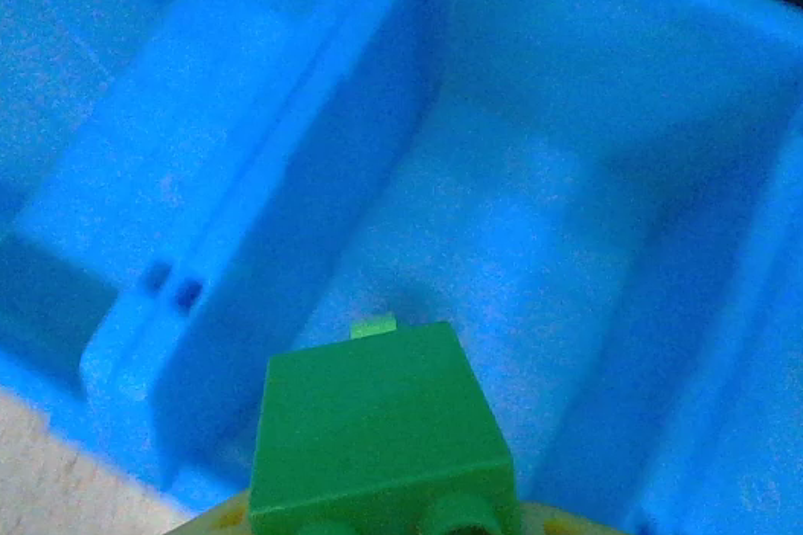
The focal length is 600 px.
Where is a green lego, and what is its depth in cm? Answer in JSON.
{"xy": [386, 509], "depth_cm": 7.0}
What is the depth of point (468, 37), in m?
0.254
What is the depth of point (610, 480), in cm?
17.8
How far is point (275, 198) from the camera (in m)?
0.183
